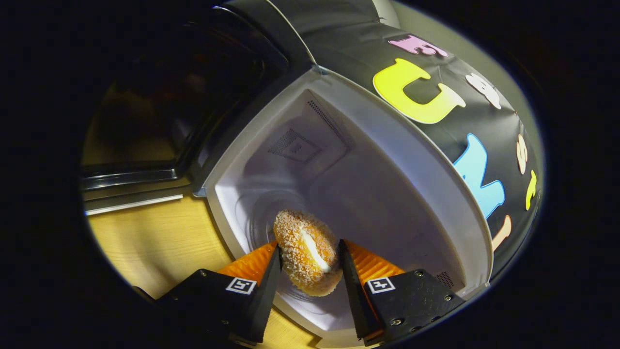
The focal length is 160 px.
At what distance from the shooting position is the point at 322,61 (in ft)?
1.559

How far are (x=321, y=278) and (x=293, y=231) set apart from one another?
0.050m

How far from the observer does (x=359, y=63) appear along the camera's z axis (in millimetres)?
447

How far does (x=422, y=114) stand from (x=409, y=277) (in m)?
0.520

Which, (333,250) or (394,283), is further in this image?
(333,250)

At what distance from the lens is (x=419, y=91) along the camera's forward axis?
0.372 metres

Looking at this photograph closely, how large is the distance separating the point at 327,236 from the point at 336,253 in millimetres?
19

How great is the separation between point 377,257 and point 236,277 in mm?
102

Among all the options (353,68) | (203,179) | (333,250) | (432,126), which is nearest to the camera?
(333,250)

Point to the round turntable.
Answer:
(263,213)

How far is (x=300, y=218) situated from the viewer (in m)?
0.136

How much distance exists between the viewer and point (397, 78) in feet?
1.302

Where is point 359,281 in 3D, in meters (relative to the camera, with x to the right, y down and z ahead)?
(0.029, 0.070, 0.070)

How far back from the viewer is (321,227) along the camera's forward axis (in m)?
0.132

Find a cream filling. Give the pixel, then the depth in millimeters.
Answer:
[317, 257], 106 millimeters

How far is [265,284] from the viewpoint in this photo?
6.7cm

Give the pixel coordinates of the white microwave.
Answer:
[402, 160]

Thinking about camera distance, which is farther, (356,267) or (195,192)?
(195,192)

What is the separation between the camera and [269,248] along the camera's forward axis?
0.391 feet

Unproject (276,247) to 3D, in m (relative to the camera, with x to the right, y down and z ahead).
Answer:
(-0.030, 0.069, 0.122)
